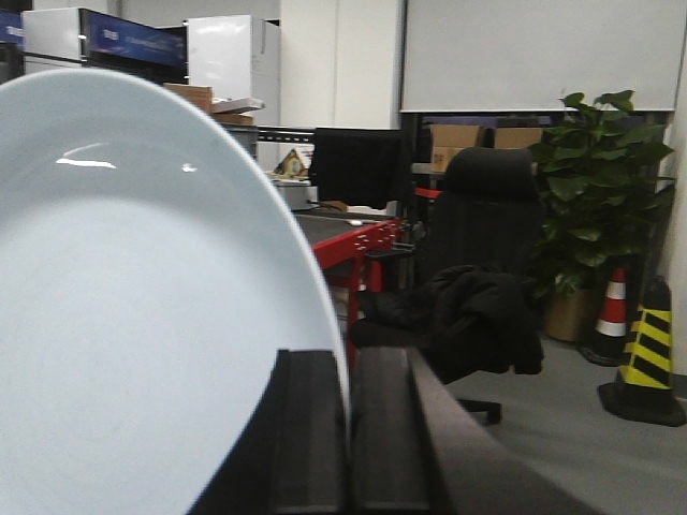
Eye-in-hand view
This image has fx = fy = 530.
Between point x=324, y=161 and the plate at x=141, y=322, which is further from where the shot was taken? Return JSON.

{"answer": "point x=324, y=161"}

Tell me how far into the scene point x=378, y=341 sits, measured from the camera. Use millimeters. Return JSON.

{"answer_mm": 1847}

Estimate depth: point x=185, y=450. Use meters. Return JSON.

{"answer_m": 0.16}

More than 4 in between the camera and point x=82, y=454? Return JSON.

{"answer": true}

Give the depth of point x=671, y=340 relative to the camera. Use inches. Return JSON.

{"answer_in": 85}

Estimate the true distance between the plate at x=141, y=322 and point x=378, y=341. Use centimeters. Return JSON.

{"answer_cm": 171}

